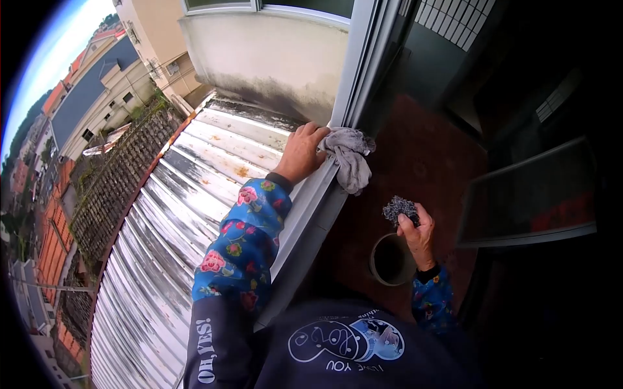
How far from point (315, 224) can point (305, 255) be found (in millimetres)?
76

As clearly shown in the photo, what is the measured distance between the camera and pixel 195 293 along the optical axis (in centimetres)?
21.7

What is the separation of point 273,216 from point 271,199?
2.7 centimetres

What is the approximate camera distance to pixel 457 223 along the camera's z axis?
4.271 ft

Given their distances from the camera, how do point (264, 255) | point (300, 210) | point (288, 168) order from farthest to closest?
point (300, 210) → point (288, 168) → point (264, 255)

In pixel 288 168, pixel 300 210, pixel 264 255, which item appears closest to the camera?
pixel 264 255

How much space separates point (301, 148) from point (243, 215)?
0.536 feet

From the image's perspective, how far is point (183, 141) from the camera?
1948 millimetres

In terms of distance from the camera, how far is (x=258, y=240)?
11.54 inches

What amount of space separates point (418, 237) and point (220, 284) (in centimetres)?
33.9

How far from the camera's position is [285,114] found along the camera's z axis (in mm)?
1860

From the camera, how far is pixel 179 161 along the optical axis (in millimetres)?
1859

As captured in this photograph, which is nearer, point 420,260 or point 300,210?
point 420,260

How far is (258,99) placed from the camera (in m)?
1.747

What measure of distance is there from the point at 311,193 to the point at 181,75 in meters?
5.043

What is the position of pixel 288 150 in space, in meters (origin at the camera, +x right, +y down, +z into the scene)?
(-0.030, -0.095, 0.380)

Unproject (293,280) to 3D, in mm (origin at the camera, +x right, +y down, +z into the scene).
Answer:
(-23, 189, 443)

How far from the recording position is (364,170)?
0.460m

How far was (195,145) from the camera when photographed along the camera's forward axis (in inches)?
75.07

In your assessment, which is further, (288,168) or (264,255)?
(288,168)

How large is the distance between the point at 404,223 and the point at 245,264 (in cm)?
28.0

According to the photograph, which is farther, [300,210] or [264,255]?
[300,210]

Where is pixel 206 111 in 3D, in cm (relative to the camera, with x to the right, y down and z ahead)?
(-118.9, -107.8, 207.4)
